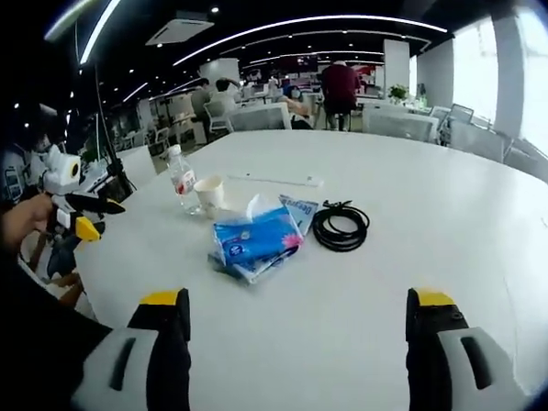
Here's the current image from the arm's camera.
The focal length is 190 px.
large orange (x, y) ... No large orange in this image.
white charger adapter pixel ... White charger adapter not visible.
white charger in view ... No.
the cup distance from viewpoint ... 16 in.
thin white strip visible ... Yes.
